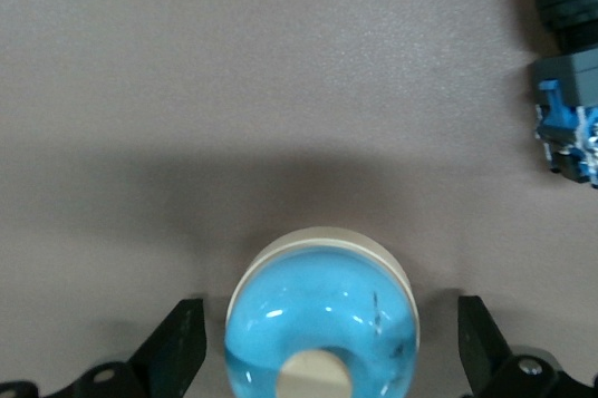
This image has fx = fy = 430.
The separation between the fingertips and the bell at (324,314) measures 51 mm.
